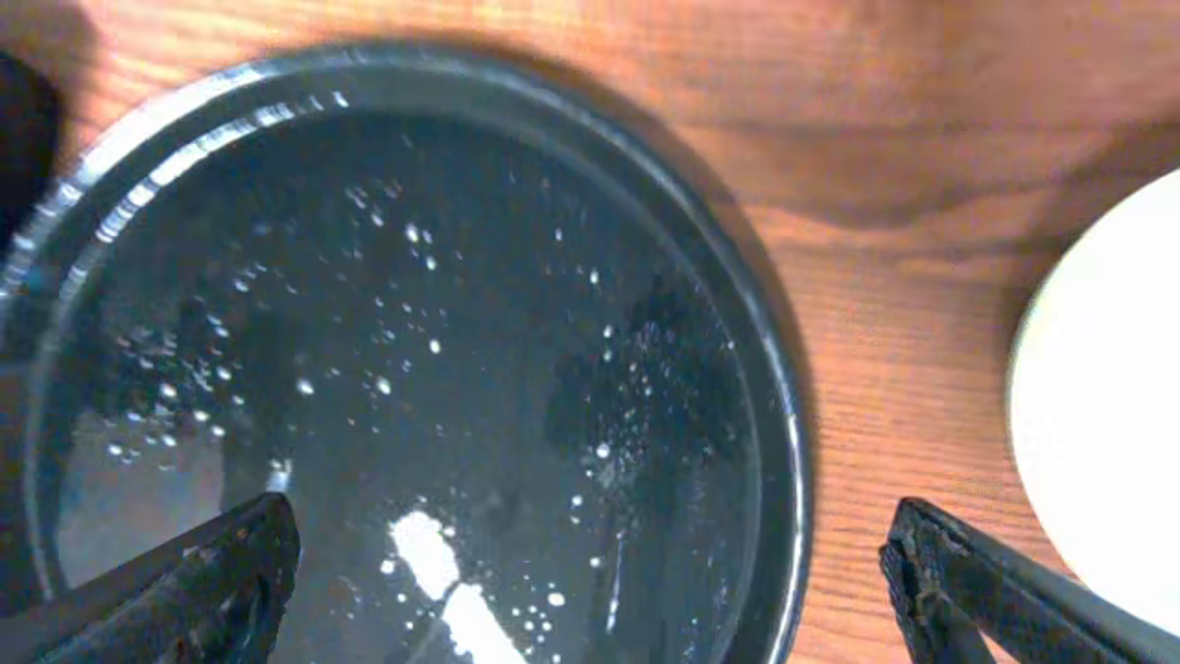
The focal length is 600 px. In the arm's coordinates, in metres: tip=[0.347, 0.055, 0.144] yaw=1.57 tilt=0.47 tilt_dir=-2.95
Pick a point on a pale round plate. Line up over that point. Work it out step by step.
Pale round plate: pixel (1096, 362)
Spot straight below the gripper: (621, 426)
Error right in the image: about 0.180 m
Error up in the image: about 0.028 m
Image right, in the arm's axes = (cos(yaw), sin(yaw)) = (cos(1.57), sin(1.57)) = (0.001, 1.000)
Image up, in the arm's axes = (-sin(yaw), cos(yaw)) = (-1.000, 0.001)
Move = error right * image right + error up * image up = 0.180 * (0.001, 1.000) + 0.028 * (-1.000, 0.001) = (-0.028, 0.180) m
Goal = tip + move = (0.347, 0.055) + (-0.028, 0.180) = (0.319, 0.235) m
Length of the move = sqrt((-0.028)^2 + 0.180^2) = 0.182 m
Lined up already (within 0.02 m)? 0.182 >= 0.02, so no
